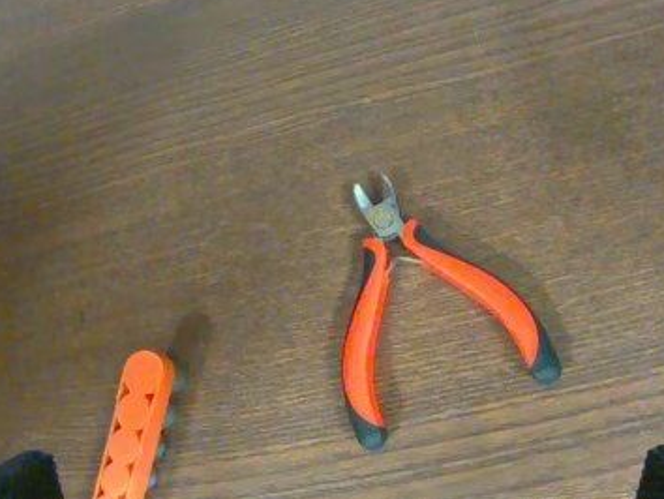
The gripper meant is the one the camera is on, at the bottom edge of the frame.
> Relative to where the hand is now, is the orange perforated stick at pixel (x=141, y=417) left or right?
left
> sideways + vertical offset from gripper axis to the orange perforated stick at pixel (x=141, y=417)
left 8.6 cm, then down 9.3 cm
